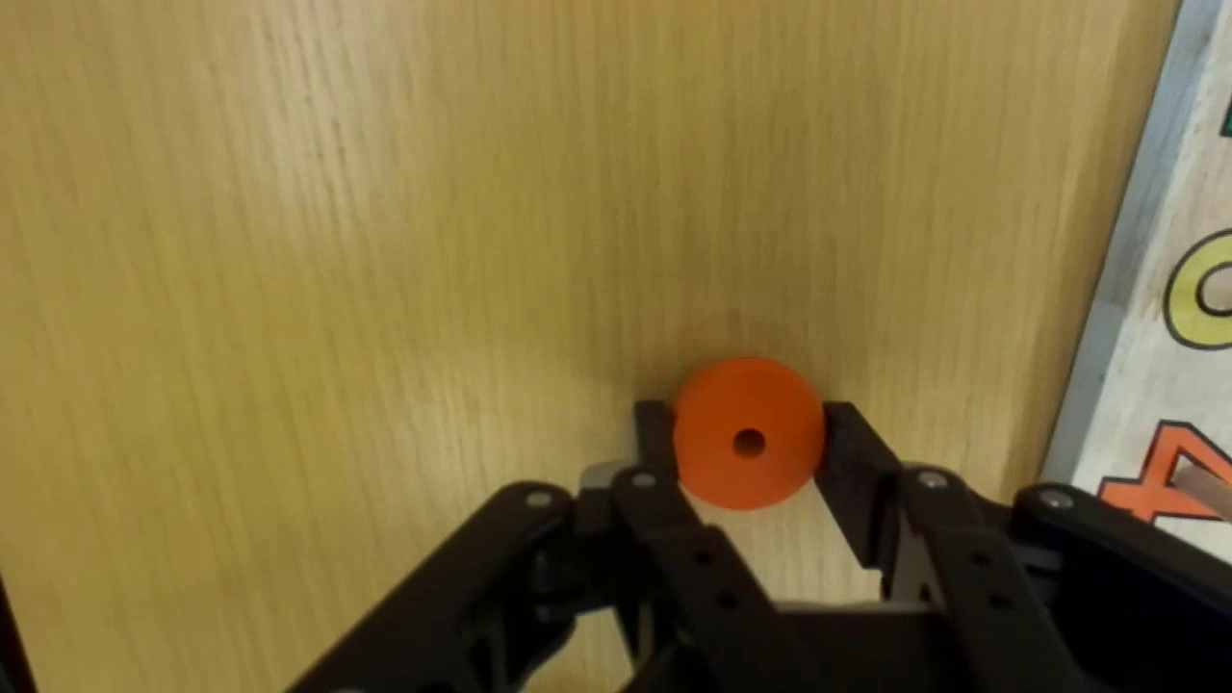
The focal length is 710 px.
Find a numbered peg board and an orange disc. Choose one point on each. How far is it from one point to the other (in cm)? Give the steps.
Numbered peg board: at (1143, 422), depth ~ 16.3 cm
Orange disc: at (751, 420), depth ~ 16.0 cm
Offset across the image ~ 9.1 cm
Depth offset = 16.3 - 16.0 = 0.3 cm
Distance = sqrt(offset across the image**2 + depth offset**2) = sqrt(9.1**2 + 0.3**2) = 9.1 cm
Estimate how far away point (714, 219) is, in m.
0.160
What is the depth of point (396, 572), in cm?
18.6
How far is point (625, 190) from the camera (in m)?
0.158
